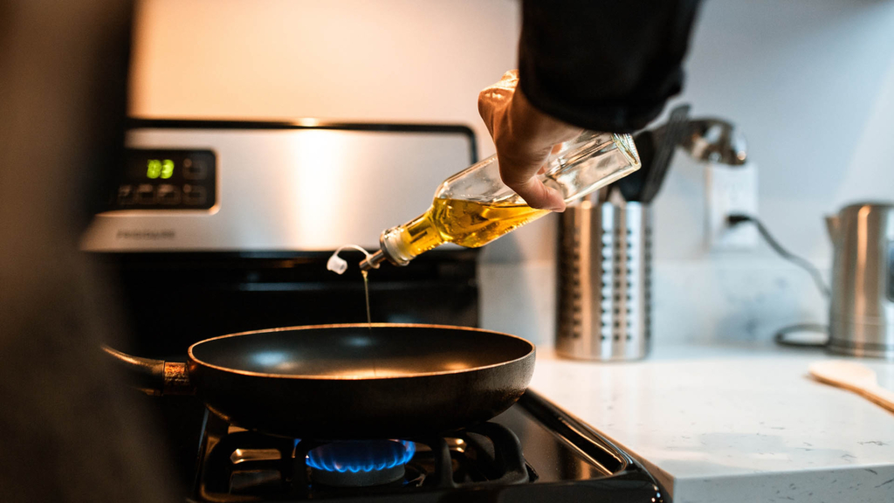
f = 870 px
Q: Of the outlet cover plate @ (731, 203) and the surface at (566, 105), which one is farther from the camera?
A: the outlet cover plate @ (731, 203)
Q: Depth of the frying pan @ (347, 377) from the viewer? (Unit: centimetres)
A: 62.6 centimetres
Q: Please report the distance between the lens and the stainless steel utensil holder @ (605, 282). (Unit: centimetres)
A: 102.8 centimetres
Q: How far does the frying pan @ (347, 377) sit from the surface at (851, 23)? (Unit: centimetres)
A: 102.8 centimetres
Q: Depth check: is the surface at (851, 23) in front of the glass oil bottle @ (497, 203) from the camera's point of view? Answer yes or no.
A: no
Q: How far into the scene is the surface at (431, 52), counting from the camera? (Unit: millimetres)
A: 1108 millimetres
